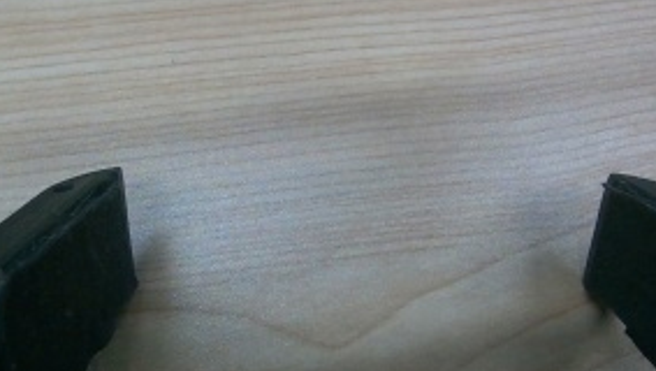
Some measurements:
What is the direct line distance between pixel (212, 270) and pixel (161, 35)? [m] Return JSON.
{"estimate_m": 0.097}
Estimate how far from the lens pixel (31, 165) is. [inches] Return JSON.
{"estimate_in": 5.2}
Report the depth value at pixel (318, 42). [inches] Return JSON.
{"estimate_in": 6.6}
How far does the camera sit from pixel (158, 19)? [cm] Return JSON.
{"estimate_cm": 17.5}
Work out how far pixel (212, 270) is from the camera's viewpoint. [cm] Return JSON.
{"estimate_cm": 11.1}
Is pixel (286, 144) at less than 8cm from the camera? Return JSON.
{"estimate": false}
